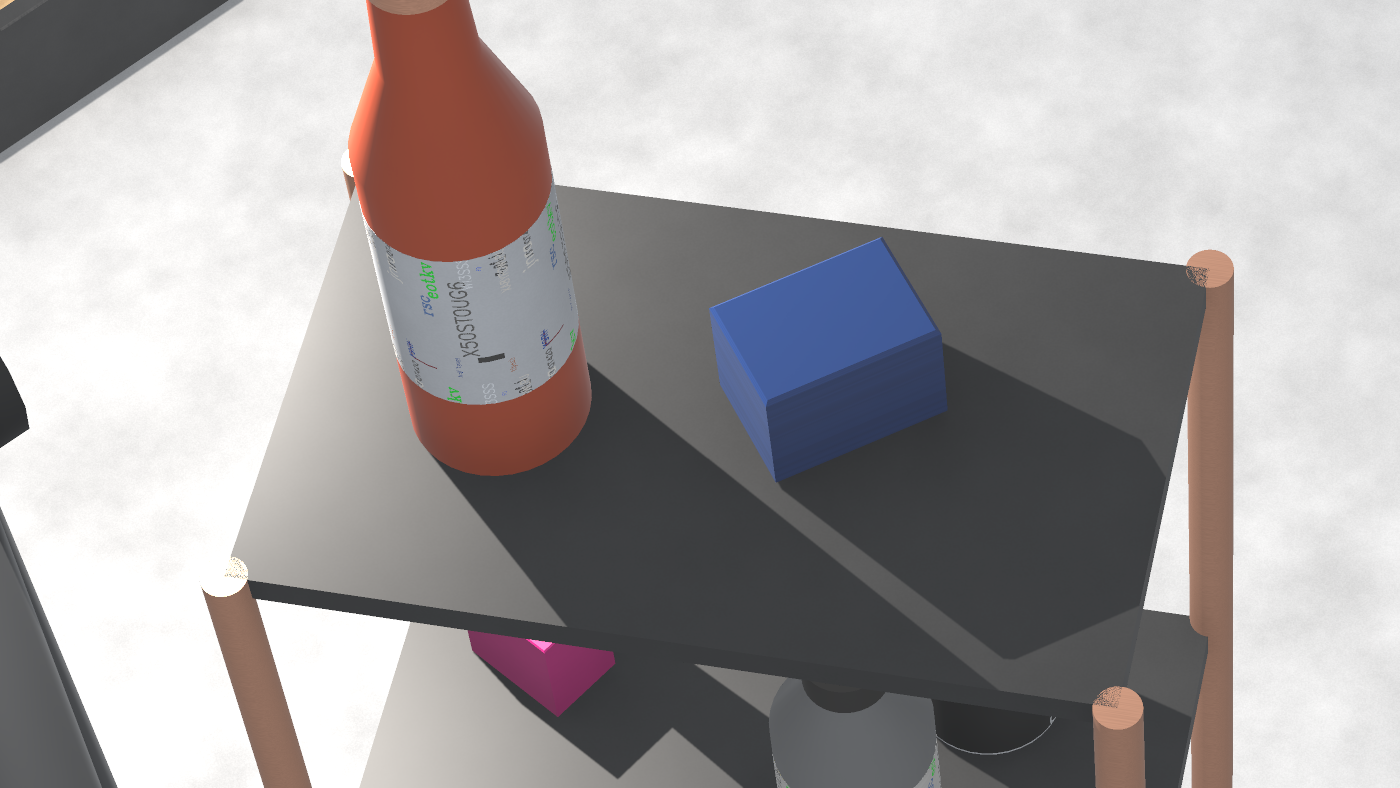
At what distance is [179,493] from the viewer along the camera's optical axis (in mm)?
2370

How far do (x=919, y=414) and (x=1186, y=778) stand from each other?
27.77 inches

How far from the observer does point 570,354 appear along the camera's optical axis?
60.75 inches

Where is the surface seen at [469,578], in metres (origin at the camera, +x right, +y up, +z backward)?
(-0.074, -0.059, -1.544)

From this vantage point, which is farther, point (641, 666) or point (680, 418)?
point (641, 666)

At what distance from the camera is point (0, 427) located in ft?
5.045

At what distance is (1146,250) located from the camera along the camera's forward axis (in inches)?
94.65

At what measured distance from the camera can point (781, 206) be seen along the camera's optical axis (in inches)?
96.08

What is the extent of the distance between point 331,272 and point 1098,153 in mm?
887

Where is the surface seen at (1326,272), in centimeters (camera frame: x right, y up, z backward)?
(30.9, 6.0, -238.7)

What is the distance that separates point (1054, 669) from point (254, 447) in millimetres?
939

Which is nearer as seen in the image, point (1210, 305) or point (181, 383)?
point (1210, 305)

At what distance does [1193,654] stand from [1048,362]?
21.8 centimetres

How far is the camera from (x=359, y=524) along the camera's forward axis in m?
1.560

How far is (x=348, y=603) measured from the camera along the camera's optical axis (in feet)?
5.082

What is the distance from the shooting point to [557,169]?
246.7 centimetres

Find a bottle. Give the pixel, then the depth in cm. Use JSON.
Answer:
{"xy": [852, 738], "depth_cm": 161.4}

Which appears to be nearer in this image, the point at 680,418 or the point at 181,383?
the point at 680,418
